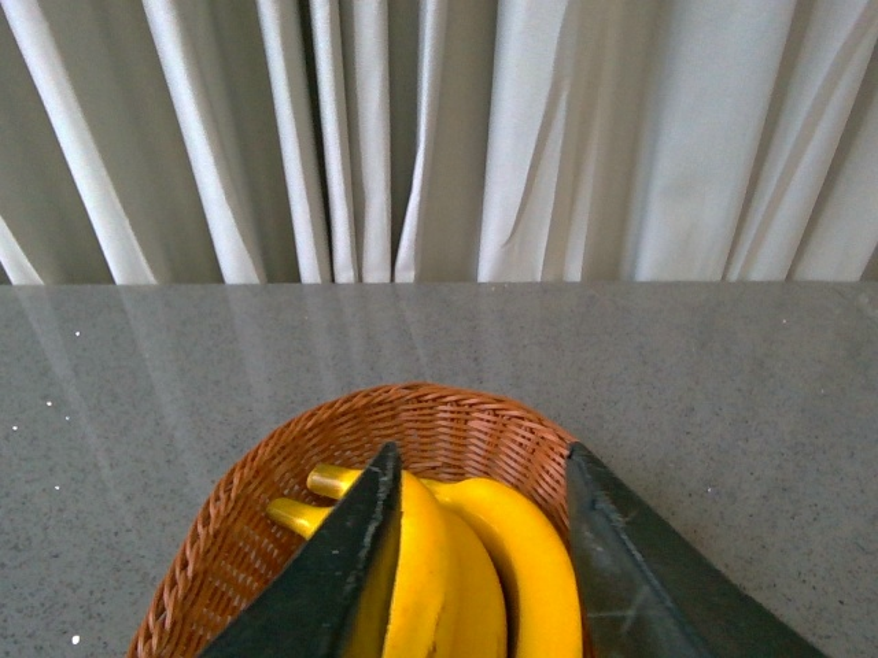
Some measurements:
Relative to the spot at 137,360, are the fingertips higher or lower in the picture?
lower
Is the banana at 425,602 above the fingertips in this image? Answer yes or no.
no
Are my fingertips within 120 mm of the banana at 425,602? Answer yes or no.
no
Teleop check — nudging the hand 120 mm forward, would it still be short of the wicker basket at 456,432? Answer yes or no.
yes
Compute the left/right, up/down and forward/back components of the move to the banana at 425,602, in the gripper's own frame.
left by 14 mm; down by 142 mm; forward by 66 mm
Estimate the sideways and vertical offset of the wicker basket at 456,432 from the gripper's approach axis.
right by 2 mm; down by 168 mm
